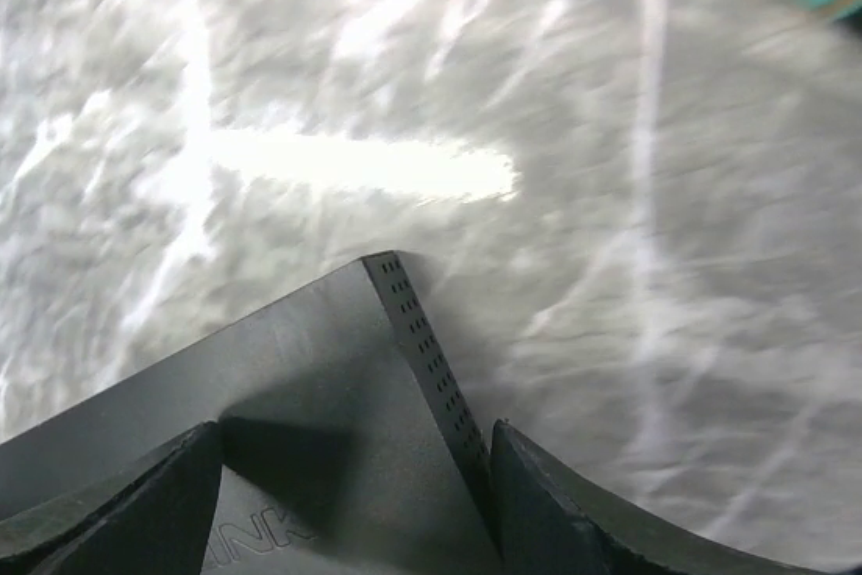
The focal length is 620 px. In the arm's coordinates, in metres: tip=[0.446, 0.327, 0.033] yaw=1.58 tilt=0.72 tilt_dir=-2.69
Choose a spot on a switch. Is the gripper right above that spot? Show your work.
Switch: pixel (317, 510)
Spot straight below the gripper: (352, 440)
Gap right in the image ≈ -0.005 m
Gap up in the image ≈ -0.015 m
Image right, in the arm's axes = (cos(yaw), sin(yaw)) = (cos(1.58), sin(1.58)) = (-0.009, 1.000)
Image up, in the arm's axes = (-sin(yaw), cos(yaw)) = (-1.000, -0.009)
Move = gap right · image right + gap up · image up = -0.005 · (-0.009, 1.000) + (-0.015) · (-1.000, -0.009) = (0.015, -0.005) m
Target = tip + move = (0.446, 0.327) + (0.015, -0.005) = (0.461, 0.322) m
Length of the move = √(0.015² + (-0.005)²) = 0.016 m
Lined up (within 0.02 m)? 0.016 < 0.02, so yes
